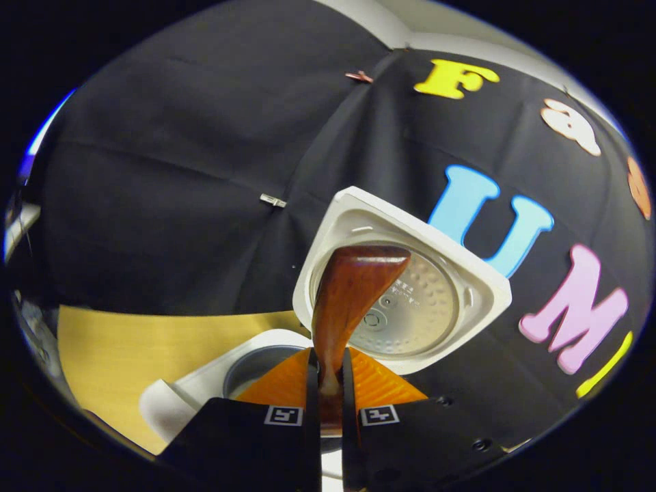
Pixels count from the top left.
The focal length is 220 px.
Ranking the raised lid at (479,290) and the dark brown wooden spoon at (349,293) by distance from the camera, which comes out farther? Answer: raised lid
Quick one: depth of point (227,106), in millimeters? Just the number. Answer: 584
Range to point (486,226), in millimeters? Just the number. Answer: 478
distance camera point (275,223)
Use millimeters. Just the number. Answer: 871
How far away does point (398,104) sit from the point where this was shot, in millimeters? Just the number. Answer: 606
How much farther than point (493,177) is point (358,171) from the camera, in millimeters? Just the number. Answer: 231
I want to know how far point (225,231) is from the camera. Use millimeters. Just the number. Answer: 854
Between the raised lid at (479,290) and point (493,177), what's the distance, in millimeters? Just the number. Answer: 514
